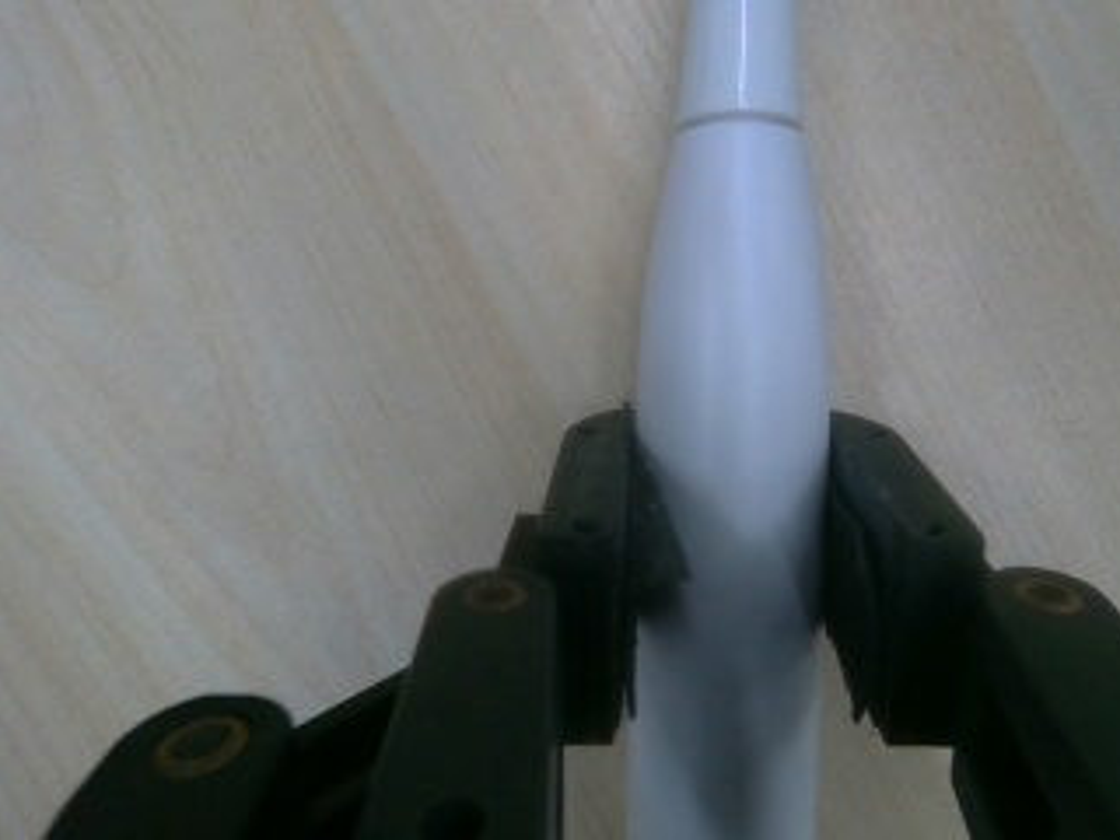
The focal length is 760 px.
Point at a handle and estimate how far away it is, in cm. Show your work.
Location: (736, 330)
Endpoints: (638, 419), (827, 421)
Apparent size = sqrt((827 - 638)^2 + (421 - 419)^2) = 189 px
True size: about 2.2 cm
Distance from the camera = focal length * true size / apparent size = 760 * 2.2 / 189 = 8.8 cm
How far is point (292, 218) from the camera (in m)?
0.111
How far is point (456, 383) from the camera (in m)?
0.113
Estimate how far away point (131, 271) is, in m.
0.111
